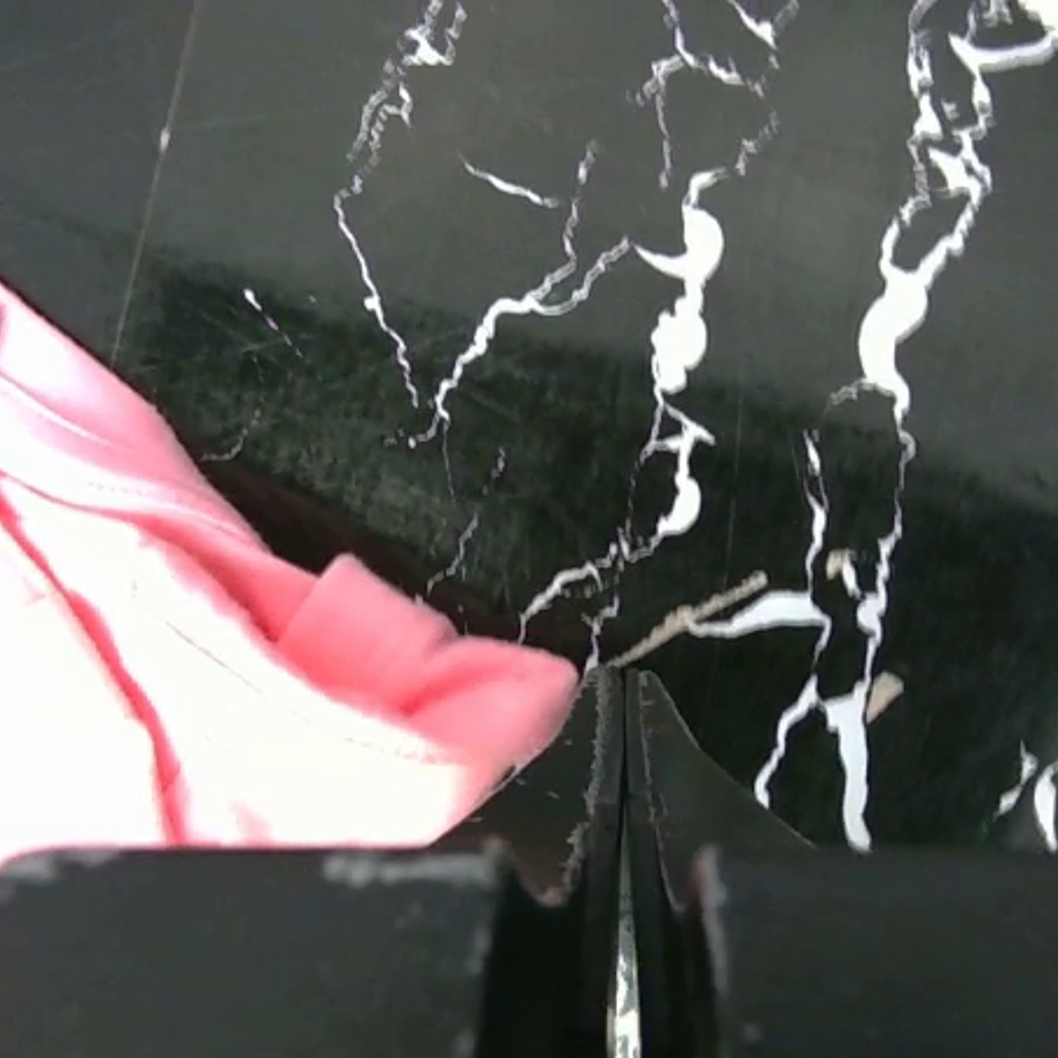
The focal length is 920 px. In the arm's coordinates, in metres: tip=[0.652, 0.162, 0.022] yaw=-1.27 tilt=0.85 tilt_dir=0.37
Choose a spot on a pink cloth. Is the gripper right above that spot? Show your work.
Pink cloth: at (106, 671)
Where the gripper would land: (624, 684)
Error right in the picture ~ -0.083 m
Error up in the picture ~ 0.004 m
Picture right, in the arm's axes = (cos(yaw), sin(yaw)) = (cos(-1.27), sin(-1.27)) = (0.296, -0.955)
Picture up, in the arm's axes = (-sin(yaw), cos(yaw)) = (0.955, 0.296)
Move = error right * picture right + error up * picture up = -0.083 * (0.296, -0.955) + 0.004 * (0.955, 0.296) = (-0.021, 0.080) m
Goal = tip + move = (0.652, 0.162) + (-0.021, 0.080) = (0.631, 0.242) m
Distance to move = sqrt((-0.021)**2 + 0.080**2) = 0.083 m
Lined up (within 0.02 m)? 0.083 >= 0.02, so no
